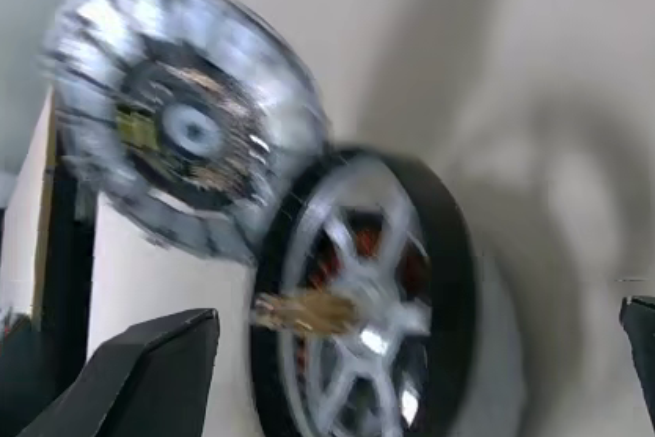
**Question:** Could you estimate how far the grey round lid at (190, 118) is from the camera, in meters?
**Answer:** About 0.193m

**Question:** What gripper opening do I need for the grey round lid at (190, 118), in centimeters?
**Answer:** About 8.5cm

